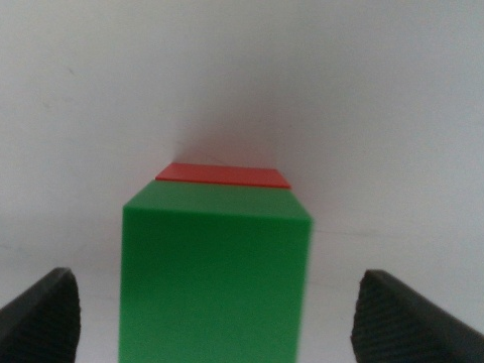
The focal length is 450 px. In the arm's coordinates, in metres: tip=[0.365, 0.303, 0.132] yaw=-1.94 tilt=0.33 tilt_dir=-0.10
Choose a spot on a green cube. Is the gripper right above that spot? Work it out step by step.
Green cube: pixel (215, 271)
Where the gripper would land: (213, 304)
Offset right in the picture: about 0.001 m
Offset up in the picture: about 0.009 m
Picture right, in the arm's axes = (cos(yaw), sin(yaw)) = (cos(-1.94), sin(-1.94)) = (-0.361, -0.933)
Picture up, in the arm's axes = (-sin(yaw), cos(yaw)) = (0.933, -0.361)
Move = offset right * picture right + offset up * picture up = 0.001 * (-0.361, -0.933) + 0.009 * (0.933, -0.361) = (0.008, -0.004) m
Goal = tip + move = (0.365, 0.303) + (0.008, -0.004) = (0.373, 0.299) m
Distance to move = sqrt(0.008^2 + (-0.004)^2) = 0.009 m
Lined up (within 0.02 m)? 0.009 < 0.02, so yes
